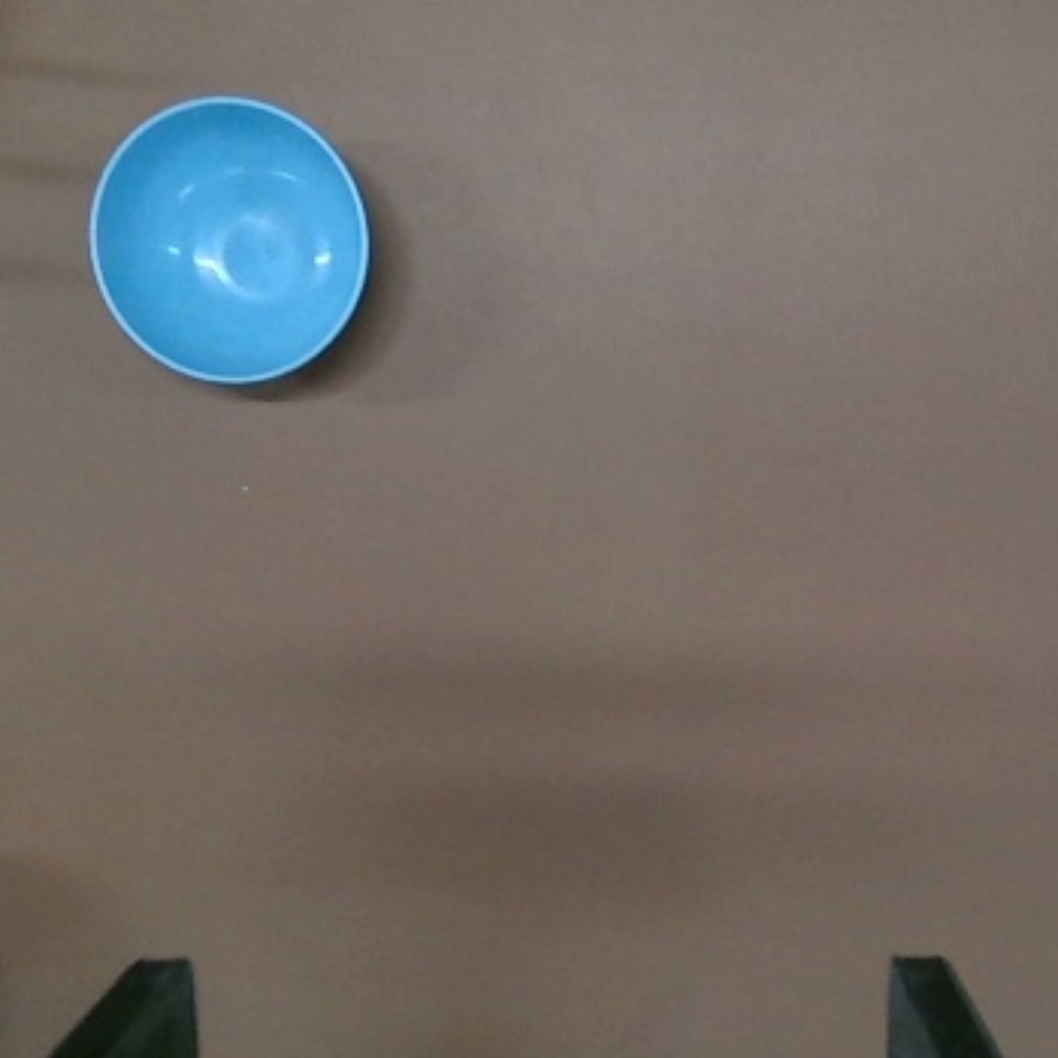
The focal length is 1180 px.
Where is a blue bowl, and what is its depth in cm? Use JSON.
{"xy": [231, 225], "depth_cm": 59.7}
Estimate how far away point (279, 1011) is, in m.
0.672
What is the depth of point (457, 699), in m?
0.646
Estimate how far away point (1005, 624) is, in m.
0.637
